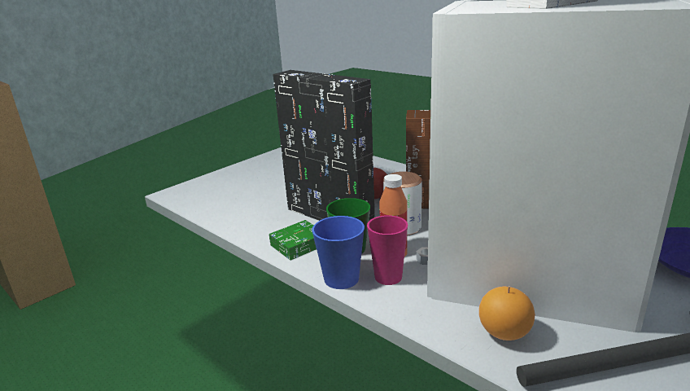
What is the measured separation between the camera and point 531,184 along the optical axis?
0.665m

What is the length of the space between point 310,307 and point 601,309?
1554 millimetres

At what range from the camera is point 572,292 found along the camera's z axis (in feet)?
2.326

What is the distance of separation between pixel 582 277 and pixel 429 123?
17.09 inches

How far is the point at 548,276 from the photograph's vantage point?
711 mm

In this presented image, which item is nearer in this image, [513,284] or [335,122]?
[513,284]

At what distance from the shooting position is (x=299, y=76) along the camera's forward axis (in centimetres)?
95.1

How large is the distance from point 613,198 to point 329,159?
1.670 feet

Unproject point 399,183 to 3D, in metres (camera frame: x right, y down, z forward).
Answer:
(0.093, -0.020, 0.858)

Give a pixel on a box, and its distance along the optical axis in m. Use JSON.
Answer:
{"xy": [325, 139], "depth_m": 0.962}

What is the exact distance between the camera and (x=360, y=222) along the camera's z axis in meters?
0.832

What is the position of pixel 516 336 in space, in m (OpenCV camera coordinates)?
(0.232, 0.191, 0.675)

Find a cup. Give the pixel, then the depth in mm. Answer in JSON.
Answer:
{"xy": [387, 248], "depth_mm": 797}

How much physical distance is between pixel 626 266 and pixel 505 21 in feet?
1.186

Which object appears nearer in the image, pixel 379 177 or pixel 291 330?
pixel 379 177

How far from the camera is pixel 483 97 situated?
2.098ft

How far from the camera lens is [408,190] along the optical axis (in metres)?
0.939

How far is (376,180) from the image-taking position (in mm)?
1102

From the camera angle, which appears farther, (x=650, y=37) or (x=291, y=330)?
(x=291, y=330)
